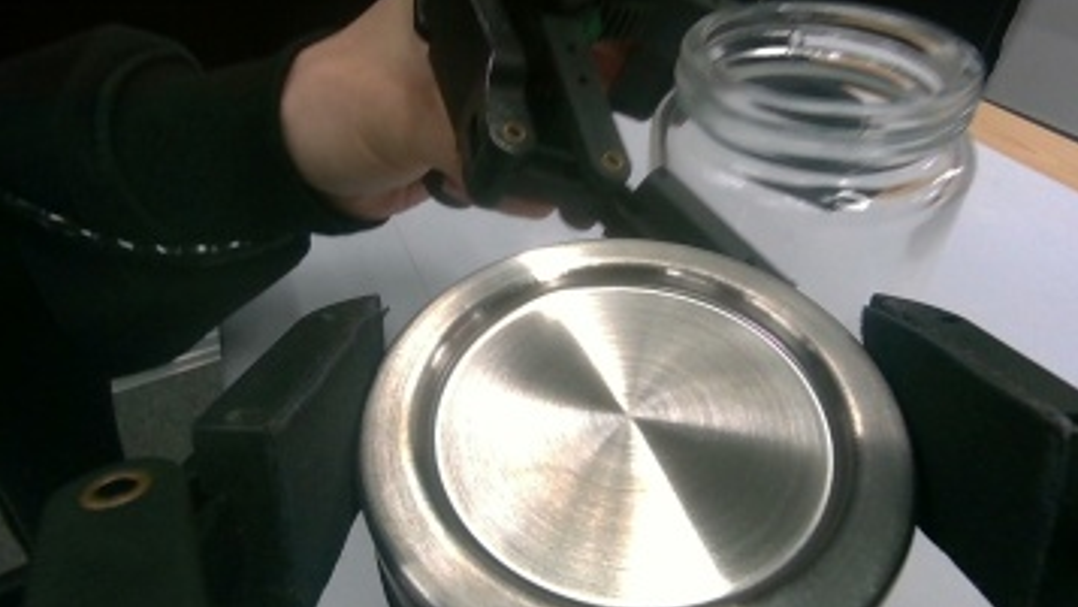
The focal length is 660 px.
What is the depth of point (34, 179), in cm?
23.1
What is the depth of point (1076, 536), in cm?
6.6
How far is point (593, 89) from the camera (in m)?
0.149
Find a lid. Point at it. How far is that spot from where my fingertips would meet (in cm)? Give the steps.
Where the fingertips would meet: pixel (615, 336), depth ≈ 11.2 cm
Lid: pixel (635, 421), depth ≈ 7.9 cm
Ahead = object depth − fingertip depth = 7.9 − 11.2 = -3.3 cm
Right of the fingertips ≈ 0.0 cm
Down from the fingertips ≈ 0.8 cm
Straight-line distance = √(ahead² + right² + down²) = √((-3.3)² + 0.0² + 0.8²) = 3.4 cm
